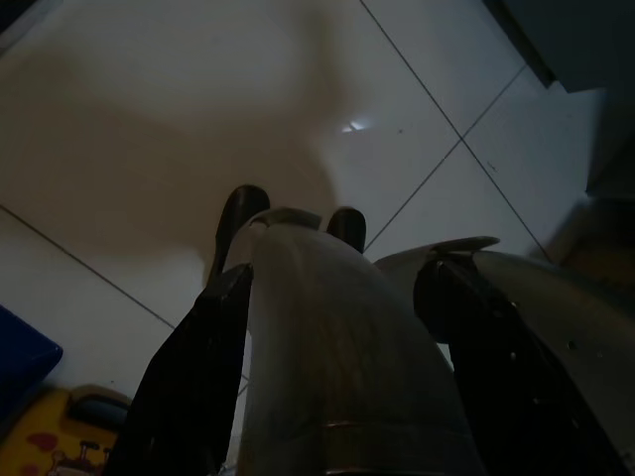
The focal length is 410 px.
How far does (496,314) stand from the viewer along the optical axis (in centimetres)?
8.1

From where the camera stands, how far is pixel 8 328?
0.523 metres

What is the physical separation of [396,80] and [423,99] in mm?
55

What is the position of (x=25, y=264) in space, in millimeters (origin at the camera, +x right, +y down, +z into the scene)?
(-383, 35, 520)

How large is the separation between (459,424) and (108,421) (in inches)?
24.26

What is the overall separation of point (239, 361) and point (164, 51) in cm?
54.0

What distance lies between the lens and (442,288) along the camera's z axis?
10.5cm

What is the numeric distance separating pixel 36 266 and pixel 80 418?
216mm

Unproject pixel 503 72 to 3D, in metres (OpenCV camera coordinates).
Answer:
(0.310, -0.279, 0.684)

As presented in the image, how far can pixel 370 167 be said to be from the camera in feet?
2.101

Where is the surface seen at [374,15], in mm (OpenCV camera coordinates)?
(80, -331, 600)

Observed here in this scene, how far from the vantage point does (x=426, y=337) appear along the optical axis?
0.105 m

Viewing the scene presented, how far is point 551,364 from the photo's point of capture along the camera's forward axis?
0.236 ft

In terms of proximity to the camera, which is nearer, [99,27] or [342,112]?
[99,27]

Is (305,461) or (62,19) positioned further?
(62,19)

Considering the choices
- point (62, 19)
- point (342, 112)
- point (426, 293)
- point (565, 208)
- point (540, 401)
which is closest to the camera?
point (540, 401)

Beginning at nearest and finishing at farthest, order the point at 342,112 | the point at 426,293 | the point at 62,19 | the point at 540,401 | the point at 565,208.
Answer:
1. the point at 540,401
2. the point at 426,293
3. the point at 62,19
4. the point at 342,112
5. the point at 565,208

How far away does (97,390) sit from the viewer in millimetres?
574

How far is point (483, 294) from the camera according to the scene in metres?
0.087

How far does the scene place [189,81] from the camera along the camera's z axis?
54.0 cm

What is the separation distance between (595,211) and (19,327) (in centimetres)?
102.3

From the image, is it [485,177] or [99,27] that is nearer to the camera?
[99,27]

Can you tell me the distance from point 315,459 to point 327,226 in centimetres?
56.1
